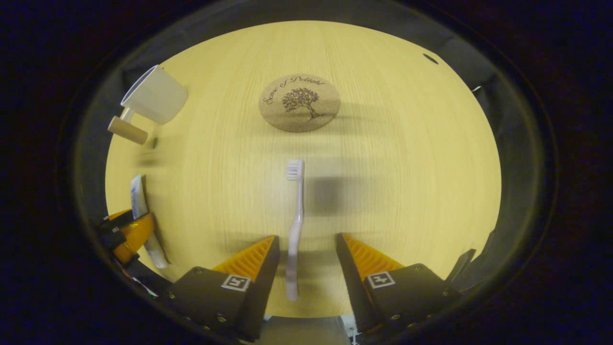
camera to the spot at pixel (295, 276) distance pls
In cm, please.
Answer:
about 13.5 centimeters
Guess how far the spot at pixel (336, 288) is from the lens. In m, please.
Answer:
about 0.138 meters
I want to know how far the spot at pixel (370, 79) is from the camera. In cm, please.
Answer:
about 16.8 centimeters
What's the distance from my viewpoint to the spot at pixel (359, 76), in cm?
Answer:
about 16.8 centimeters
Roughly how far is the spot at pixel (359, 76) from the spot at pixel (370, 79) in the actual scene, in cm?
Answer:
about 1.7 centimeters
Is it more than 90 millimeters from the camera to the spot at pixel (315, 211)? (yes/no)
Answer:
yes
